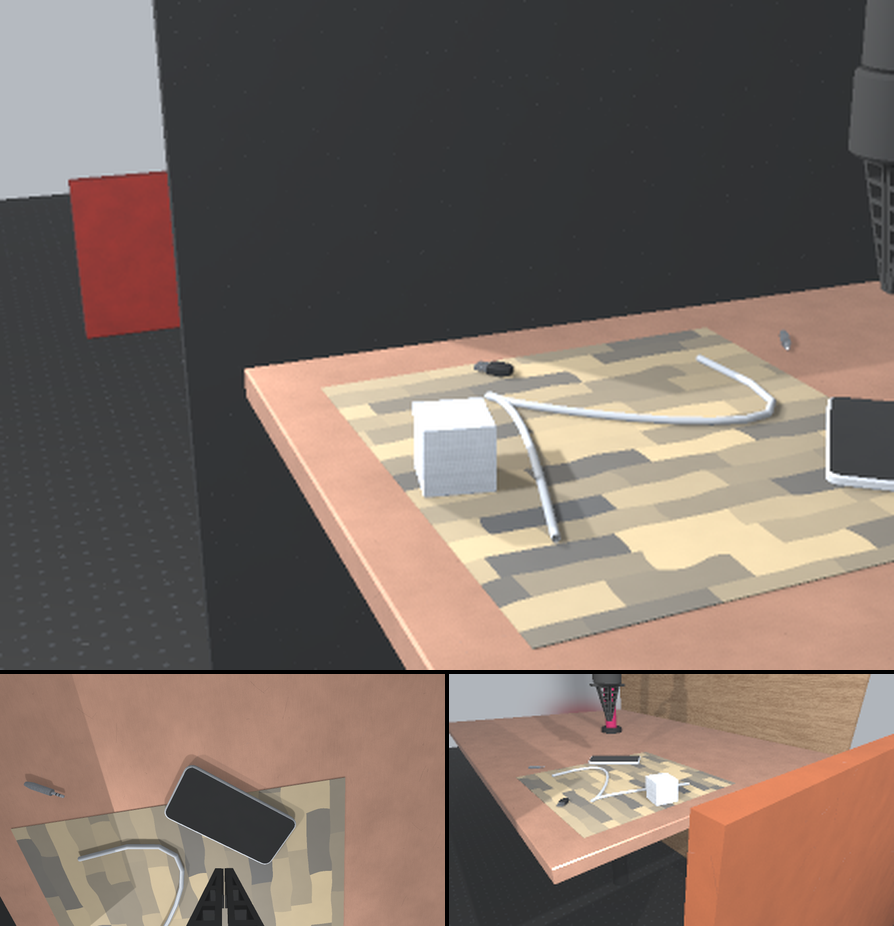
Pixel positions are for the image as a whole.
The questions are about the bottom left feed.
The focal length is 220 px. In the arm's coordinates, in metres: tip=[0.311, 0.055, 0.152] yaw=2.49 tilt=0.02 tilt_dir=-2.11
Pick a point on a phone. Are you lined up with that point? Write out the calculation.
Phone: pixel (228, 815)
Spot straight below the gripper: (223, 816)
Error right in the picture: about 0.006 m
Error up in the picture: about 0.000 m
Picture right, in the arm's axes = (cos(yaw), sin(yaw)) = (cos(2.49), sin(2.49)) = (-0.795, 0.606)
Picture up, in the arm's axes = (-sin(yaw), cos(yaw)) = (-0.606, -0.795)
Move = error right * picture right + error up * picture up = 0.006 * (-0.795, 0.606) + 0.000 * (-0.606, -0.795) = (-0.005, 0.004) m
Goal = tip + move = (0.311, 0.055) + (-0.005, 0.004) = (0.306, 0.059) m
Distance to move = sqrt((-0.005)^2 + 0.004^2) = 0.006 m
Lined up (within 0.02 m)? 0.006 < 0.02, so yes
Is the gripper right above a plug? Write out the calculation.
Plug: pixel (42, 789)
Spot straight below the gripper: (223, 816)
Error right in the picture: about -0.207 m
Error up in the picture: about 0.034 m
Picture right, in the arm's axes = (cos(yaw), sin(yaw)) = (cos(2.49), sin(2.49)) = (-0.795, 0.606)
Picture up, in the arm's axes = (-sin(yaw), cos(yaw)) = (-0.606, -0.795)
Move = error right * picture right + error up * picture up = -0.207 * (-0.795, 0.606) + 0.034 * (-0.606, -0.795) = (0.144, -0.152) m
Goal = tip + move = (0.311, 0.055) + (0.144, -0.152) = (0.455, -0.097) m
Distance to move = sqrt(0.144^2 + (-0.152)^2) = 0.209 m
Lined up (within 0.02 m)? 0.209 >= 0.02, so no
